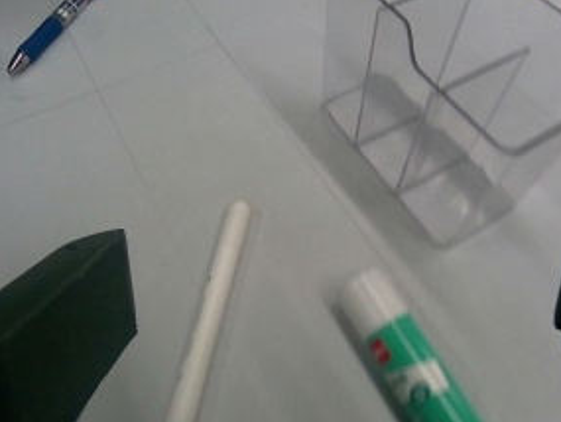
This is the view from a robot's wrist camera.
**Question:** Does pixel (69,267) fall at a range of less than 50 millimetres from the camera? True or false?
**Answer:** false

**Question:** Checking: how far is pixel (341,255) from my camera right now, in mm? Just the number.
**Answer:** 230

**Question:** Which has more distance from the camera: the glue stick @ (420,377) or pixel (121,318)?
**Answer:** glue stick @ (420,377)

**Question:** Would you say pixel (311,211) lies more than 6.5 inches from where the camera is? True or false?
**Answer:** true

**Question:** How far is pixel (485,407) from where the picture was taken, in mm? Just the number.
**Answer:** 189

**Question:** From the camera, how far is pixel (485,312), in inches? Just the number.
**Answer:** 8.3

